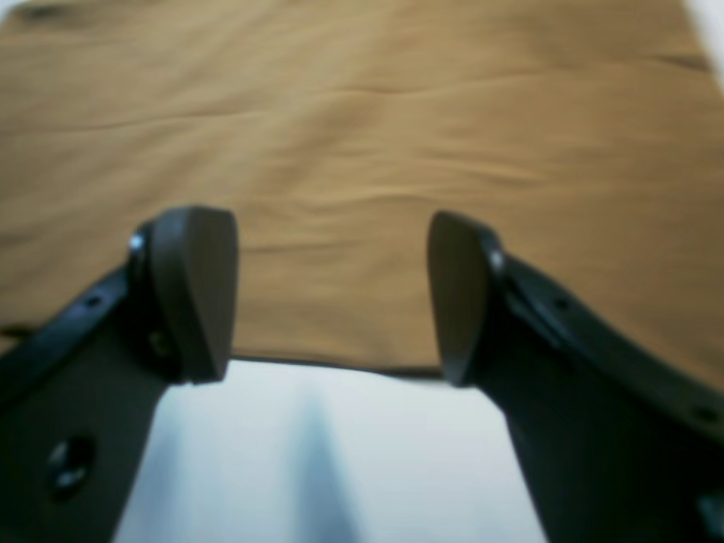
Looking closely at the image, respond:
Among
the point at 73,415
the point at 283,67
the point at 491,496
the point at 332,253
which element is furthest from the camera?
the point at 283,67

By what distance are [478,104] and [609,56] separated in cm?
8.6

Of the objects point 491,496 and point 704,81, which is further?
point 704,81

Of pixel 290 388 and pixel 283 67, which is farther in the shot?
pixel 283 67

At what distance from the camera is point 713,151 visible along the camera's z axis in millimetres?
225

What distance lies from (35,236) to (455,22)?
331 mm

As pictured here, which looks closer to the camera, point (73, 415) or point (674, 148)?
point (73, 415)

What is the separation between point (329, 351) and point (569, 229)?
134 mm

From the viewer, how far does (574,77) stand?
10.33 inches

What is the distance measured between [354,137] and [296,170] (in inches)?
1.69

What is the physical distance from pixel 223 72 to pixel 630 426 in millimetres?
353

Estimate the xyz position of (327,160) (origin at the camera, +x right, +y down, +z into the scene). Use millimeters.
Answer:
(-22, -70, 261)

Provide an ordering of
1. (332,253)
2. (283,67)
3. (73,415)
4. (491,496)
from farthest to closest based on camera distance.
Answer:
1. (283,67)
2. (332,253)
3. (491,496)
4. (73,415)

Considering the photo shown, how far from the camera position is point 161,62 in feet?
1.125

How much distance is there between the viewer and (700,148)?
227mm

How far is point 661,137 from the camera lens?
234 mm

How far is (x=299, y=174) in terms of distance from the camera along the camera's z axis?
259mm

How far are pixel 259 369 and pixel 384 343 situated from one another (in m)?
0.064

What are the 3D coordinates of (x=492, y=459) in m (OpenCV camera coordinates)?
(0.052, 0.077, 0.172)

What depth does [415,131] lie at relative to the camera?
261 millimetres

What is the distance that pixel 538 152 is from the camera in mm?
240

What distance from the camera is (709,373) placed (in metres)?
0.176

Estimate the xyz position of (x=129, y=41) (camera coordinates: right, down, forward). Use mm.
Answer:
(-216, -214, 367)
